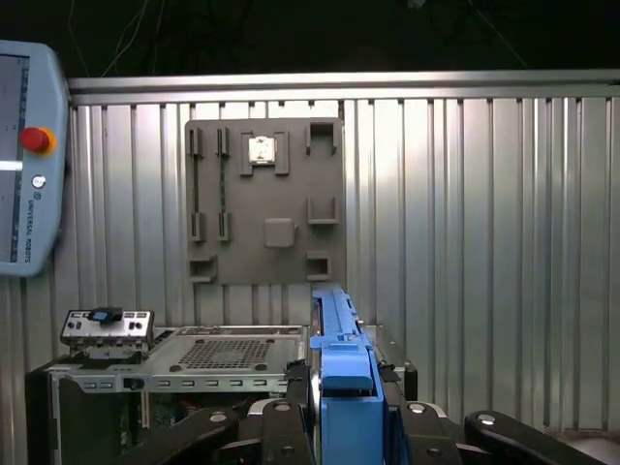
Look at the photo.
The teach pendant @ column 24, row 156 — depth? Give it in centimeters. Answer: It's 47.6 cm away.
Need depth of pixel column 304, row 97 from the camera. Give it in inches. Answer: About 20.0 in.
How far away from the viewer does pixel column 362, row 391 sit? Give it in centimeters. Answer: It's about 13.0 cm away.
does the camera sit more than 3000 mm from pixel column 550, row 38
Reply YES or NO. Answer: NO
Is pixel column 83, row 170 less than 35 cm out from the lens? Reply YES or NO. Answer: NO
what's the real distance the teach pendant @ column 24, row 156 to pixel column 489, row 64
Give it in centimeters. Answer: It's about 138.4 cm.
